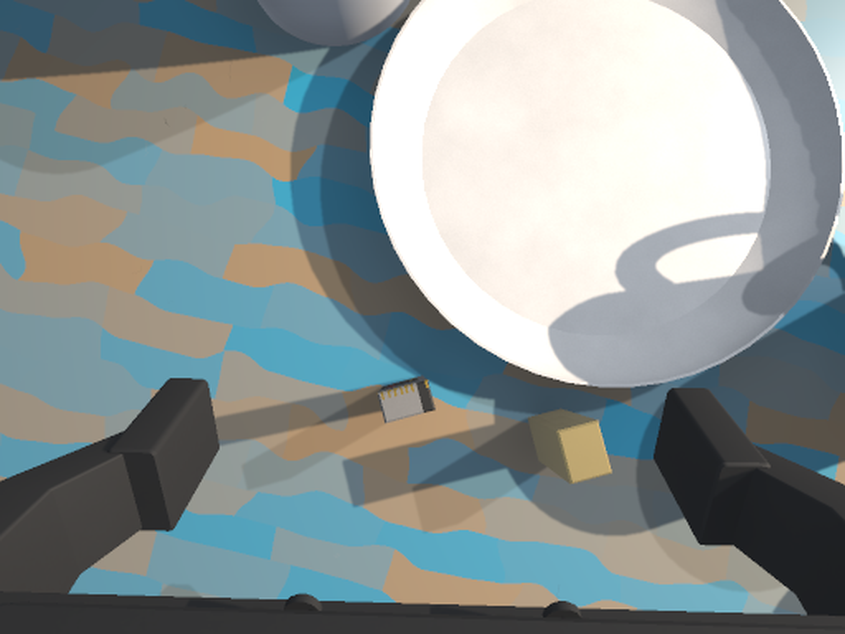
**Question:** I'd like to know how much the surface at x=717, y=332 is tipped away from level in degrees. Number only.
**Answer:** 36

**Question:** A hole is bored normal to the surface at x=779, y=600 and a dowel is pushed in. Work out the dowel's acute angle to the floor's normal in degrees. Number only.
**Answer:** 0

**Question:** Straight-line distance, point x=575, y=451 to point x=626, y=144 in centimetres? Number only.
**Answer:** 15.3

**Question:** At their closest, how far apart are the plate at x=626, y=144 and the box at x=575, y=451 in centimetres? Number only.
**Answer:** 1.3

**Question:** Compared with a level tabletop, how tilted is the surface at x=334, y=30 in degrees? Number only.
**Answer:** 82

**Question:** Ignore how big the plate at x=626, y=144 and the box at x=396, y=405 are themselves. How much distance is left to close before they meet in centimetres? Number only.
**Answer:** 2.5

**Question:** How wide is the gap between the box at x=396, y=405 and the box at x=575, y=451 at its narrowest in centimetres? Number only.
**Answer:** 4.7

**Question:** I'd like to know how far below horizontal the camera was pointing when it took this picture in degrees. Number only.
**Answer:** 85

